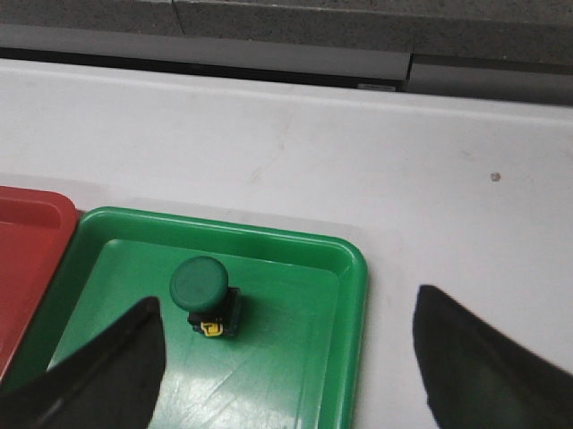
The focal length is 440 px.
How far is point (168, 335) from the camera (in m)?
0.347
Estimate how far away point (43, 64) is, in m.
0.519
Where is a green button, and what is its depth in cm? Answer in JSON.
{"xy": [200, 281], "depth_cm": 28.5}
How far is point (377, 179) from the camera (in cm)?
40.7
